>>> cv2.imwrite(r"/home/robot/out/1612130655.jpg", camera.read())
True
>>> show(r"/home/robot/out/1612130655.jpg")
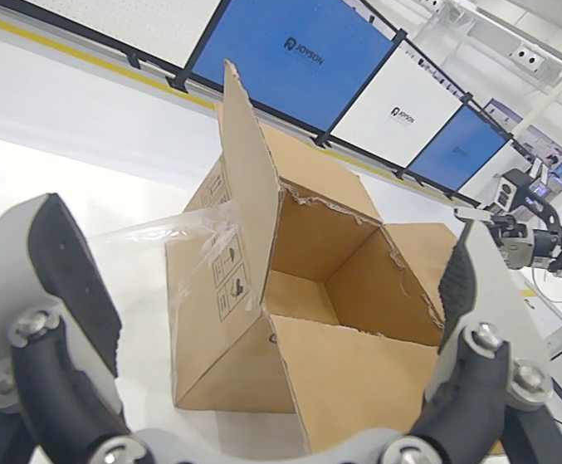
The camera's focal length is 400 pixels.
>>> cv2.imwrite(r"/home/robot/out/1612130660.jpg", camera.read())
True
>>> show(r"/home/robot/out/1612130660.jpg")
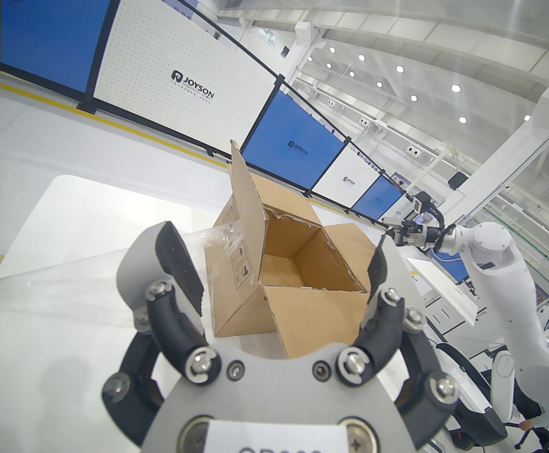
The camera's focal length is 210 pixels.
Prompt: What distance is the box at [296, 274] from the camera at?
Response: 24.6 inches or so.

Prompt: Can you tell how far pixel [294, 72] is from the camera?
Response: Approximately 241.7 inches.

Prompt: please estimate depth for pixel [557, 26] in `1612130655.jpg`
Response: Pixel [557, 26] in `1612130655.jpg` sits about 223.5 inches away.

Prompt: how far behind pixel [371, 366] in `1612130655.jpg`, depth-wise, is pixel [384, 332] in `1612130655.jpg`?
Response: 8.5 inches more distance.

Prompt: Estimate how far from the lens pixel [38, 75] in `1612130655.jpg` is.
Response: It's 66.9 inches away.

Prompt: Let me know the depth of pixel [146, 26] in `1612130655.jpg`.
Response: 85.0 inches.

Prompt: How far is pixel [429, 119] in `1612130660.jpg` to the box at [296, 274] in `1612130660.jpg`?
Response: About 289.5 inches apart.

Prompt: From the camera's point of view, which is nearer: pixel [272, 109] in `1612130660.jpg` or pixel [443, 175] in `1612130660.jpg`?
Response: That's pixel [272, 109] in `1612130660.jpg`.

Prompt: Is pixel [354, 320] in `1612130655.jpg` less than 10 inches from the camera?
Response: no

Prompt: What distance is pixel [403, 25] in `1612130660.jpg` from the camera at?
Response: Maybe 178.0 inches.

